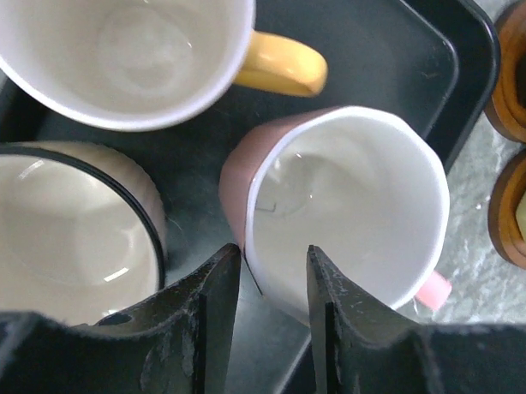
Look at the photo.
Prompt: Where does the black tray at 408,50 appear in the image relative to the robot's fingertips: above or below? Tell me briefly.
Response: The black tray at 408,50 appears above the robot's fingertips in the image.

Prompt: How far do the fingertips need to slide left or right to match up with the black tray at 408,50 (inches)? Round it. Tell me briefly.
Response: Best guess: 3 in right.

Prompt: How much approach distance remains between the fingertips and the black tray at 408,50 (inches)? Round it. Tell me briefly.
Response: Approx. 6 in.

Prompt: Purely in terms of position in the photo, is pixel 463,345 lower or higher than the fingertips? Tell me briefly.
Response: In the photo, pixel 463,345 appears lower than the fingertips.

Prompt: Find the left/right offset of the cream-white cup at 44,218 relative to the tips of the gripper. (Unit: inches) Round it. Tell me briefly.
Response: Best guess: 5 in left.

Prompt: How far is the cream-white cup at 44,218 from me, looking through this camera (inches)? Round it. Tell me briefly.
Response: It's about 8 in away.

